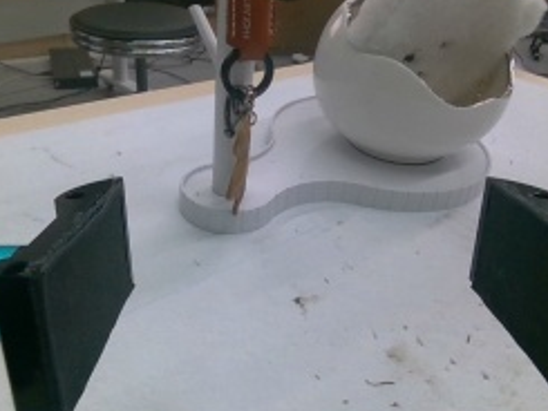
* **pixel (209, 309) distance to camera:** 22.6 cm
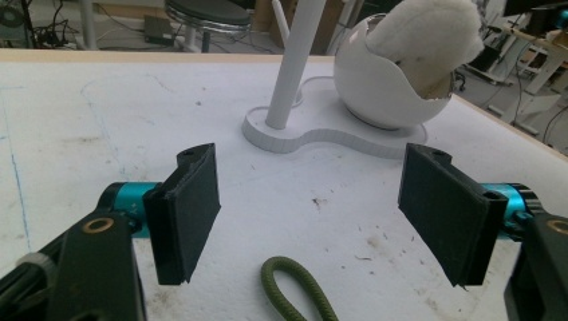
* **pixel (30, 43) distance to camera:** 117.9 cm
